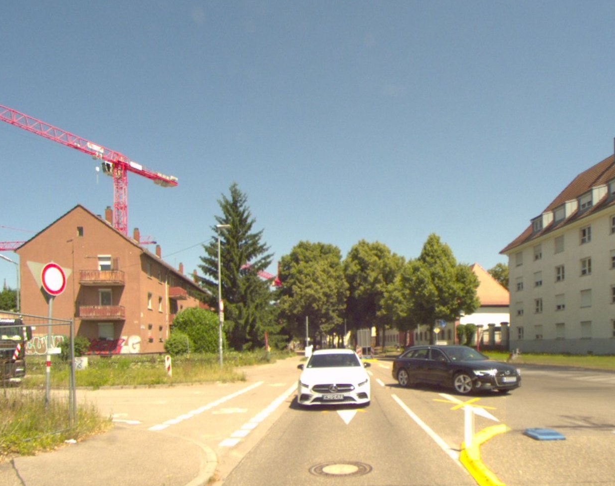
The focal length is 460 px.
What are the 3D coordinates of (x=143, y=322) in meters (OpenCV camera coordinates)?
(-13.49, 6.59, 37.64)

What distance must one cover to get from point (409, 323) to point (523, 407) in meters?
38.2

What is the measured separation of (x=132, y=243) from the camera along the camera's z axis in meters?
38.6

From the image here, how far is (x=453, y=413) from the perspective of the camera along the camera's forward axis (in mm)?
9665

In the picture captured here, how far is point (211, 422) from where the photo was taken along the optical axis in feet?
31.8

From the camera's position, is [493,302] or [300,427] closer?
[300,427]

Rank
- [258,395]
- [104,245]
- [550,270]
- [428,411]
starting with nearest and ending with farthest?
[428,411] < [258,395] < [104,245] < [550,270]

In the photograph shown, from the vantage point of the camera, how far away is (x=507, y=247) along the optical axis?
51.7m

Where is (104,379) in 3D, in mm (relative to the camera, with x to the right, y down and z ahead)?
(-8345, 5542, 18353)

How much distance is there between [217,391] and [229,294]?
31660mm

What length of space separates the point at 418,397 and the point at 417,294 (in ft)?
90.1

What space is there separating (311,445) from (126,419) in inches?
229

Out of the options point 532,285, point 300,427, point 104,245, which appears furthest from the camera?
point 532,285

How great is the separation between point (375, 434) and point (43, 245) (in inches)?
1506

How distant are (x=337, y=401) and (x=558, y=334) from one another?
1534 inches

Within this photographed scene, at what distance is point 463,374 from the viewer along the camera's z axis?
1208cm

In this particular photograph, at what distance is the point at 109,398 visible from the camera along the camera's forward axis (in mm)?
15732

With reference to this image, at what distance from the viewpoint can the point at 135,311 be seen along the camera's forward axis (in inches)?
1471

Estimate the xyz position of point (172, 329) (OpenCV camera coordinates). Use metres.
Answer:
(-12.34, 7.92, 41.55)

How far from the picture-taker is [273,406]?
12.1 m

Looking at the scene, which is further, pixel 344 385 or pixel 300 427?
pixel 344 385

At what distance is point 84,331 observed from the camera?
36.8m

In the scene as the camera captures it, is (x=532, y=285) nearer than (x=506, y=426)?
No
